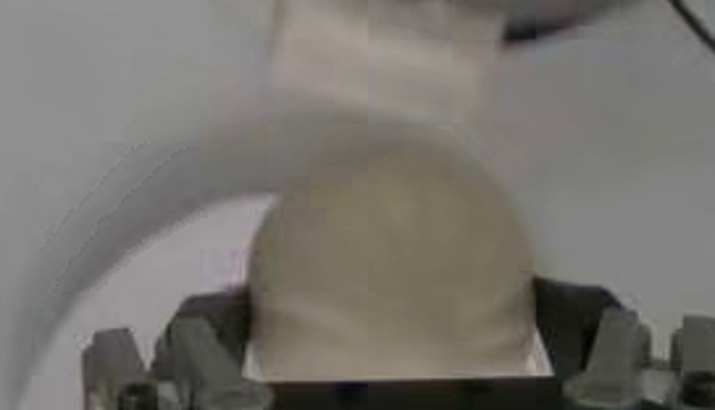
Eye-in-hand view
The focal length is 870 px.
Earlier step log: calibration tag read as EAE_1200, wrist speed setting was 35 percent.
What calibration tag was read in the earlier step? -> The calibration tag was read as EAE_1200.
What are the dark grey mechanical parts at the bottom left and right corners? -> parts of the gripper
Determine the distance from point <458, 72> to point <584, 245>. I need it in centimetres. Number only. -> 25.3
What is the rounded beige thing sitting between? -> the dark gripper's two sides
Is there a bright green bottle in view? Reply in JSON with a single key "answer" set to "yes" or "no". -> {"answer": "no"}
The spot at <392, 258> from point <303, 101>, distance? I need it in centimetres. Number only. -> 29.5
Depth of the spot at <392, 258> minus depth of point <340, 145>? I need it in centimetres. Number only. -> -28.7
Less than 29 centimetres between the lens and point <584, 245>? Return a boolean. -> false
